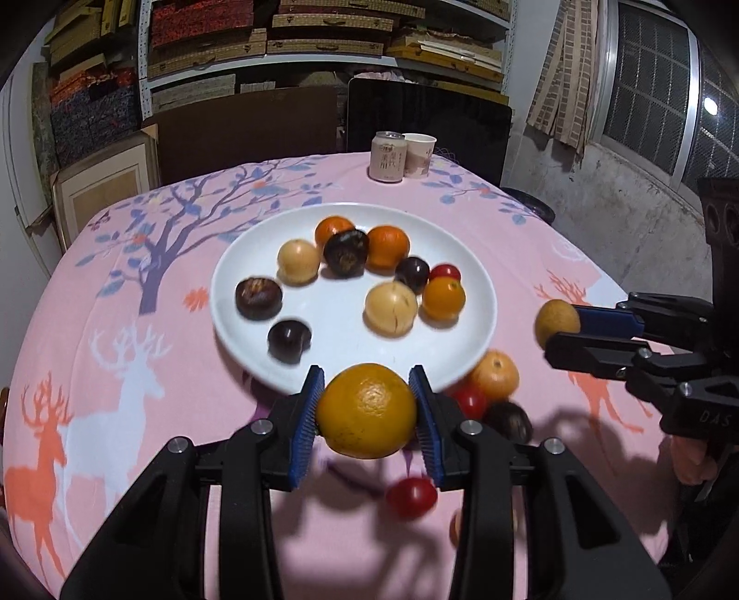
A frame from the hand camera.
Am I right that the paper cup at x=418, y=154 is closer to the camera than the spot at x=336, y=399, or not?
no
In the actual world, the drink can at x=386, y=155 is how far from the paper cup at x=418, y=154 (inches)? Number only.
2.8
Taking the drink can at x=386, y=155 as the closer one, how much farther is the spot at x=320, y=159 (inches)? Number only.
3.9
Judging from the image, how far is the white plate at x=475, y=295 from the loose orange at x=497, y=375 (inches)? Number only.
3.6
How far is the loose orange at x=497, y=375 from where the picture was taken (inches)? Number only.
7.4
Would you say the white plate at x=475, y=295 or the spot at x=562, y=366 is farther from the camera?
white plate at x=475, y=295
